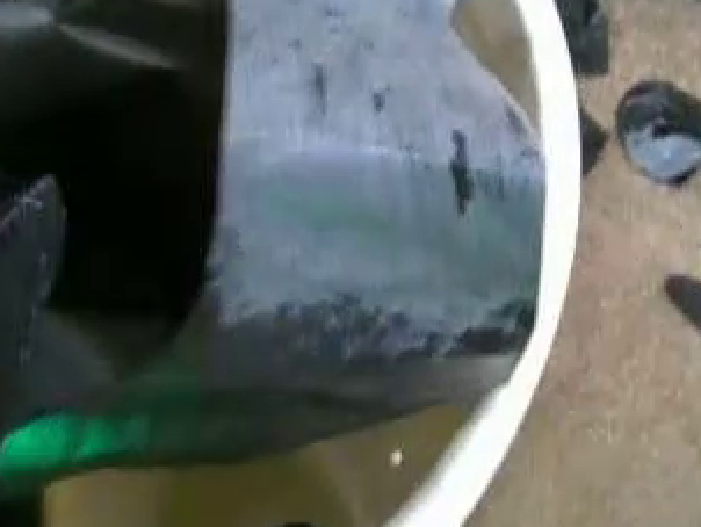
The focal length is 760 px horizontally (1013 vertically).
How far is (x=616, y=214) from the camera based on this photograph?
52.2 centimetres

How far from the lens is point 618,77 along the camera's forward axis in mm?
563

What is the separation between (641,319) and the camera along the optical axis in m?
0.494

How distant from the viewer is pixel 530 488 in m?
0.456

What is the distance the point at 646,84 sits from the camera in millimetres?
558

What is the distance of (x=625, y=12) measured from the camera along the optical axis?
1.919 feet

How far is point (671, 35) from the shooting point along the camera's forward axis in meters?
0.577

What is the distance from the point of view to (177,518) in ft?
1.498

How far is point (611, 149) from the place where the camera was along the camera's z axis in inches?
21.26
